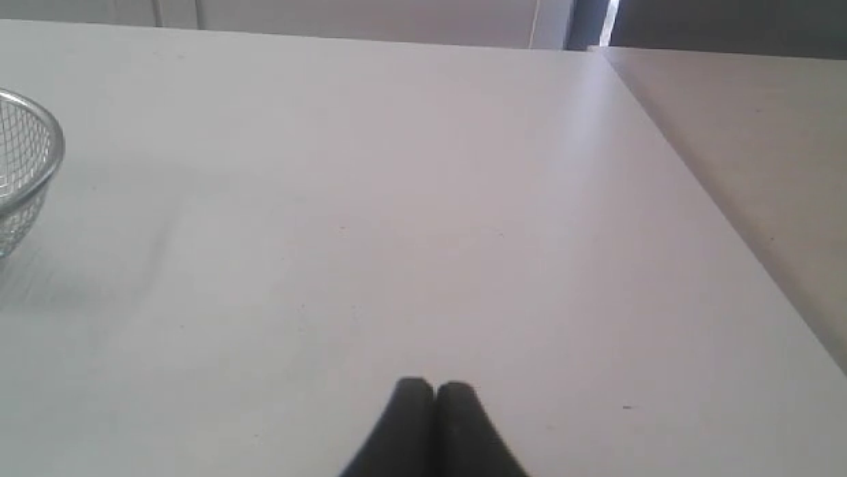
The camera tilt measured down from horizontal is 36 degrees.
